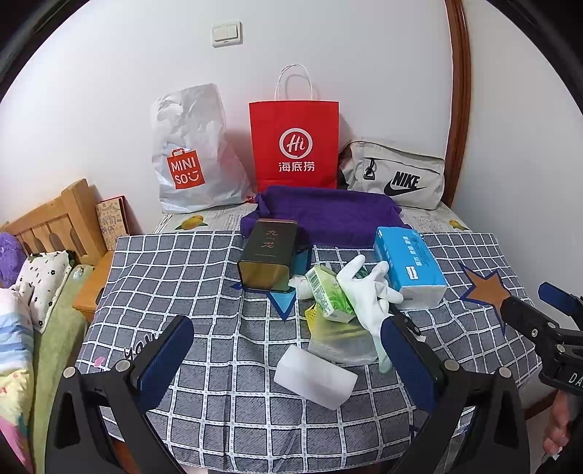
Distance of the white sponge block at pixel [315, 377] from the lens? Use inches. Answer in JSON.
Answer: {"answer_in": 7.7}
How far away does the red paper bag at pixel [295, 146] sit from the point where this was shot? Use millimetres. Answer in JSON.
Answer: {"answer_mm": 537}
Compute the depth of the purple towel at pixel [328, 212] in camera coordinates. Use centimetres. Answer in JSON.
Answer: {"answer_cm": 54.7}
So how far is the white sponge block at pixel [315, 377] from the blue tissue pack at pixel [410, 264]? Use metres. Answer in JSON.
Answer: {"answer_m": 0.225}
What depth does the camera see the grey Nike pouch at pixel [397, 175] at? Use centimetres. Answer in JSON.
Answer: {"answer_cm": 54.9}
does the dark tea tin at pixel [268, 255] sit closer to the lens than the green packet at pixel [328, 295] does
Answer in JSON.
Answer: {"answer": false}
